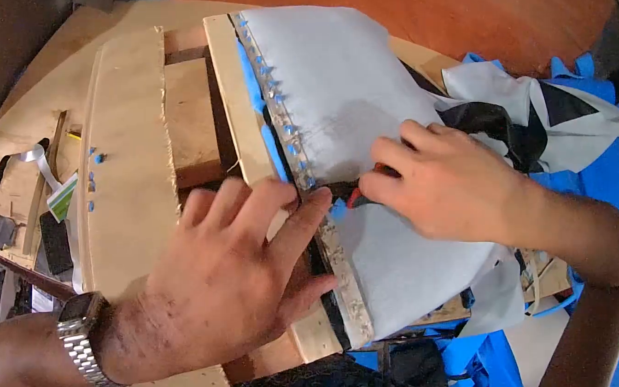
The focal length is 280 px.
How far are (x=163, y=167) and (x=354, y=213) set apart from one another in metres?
0.158

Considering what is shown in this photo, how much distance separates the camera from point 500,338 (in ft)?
4.159

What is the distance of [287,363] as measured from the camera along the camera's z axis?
0.181 metres

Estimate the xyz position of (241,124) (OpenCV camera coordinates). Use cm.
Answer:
(-6.1, -6.2, 24.3)

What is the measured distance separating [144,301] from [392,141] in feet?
0.623

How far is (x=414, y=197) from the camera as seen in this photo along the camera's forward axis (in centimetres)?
17.7

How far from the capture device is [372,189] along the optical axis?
0.623ft

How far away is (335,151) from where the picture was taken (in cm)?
23.6

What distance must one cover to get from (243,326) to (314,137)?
16.5 centimetres

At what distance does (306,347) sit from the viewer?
0.179 meters

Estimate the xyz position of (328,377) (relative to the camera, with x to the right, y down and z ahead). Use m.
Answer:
(0.033, 0.265, 0.346)

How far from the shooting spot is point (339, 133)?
9.52 inches

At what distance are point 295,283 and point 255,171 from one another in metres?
0.099

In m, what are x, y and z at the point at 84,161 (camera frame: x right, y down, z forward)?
(-0.204, -0.026, 0.196)

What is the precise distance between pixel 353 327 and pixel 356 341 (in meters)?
0.012

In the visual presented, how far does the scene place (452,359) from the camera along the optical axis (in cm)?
124.7

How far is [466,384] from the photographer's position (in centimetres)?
124.1
